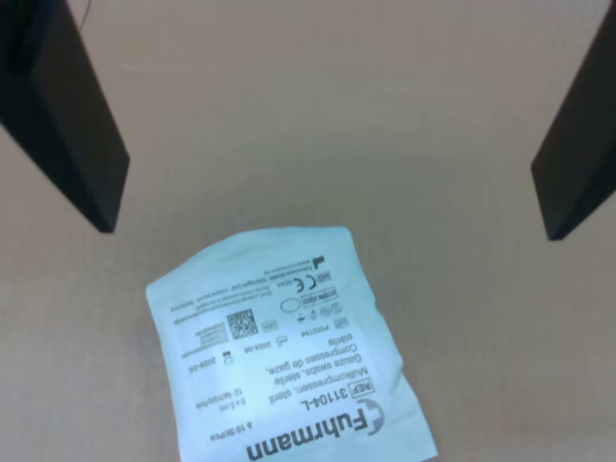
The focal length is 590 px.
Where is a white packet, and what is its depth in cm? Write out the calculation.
Pixel: (283, 360)
Edge pixels: (169, 380), (390, 334)
Size in the image = √((390 - 169)² + (380 - 334)²) = 226 px
True size ≈ 7.0 cm
Depth = focal length · true size / size in the image = 590 · 7.0 / 226 = 18.3 cm
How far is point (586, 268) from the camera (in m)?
0.23
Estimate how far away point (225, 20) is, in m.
0.28
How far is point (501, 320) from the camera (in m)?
0.22
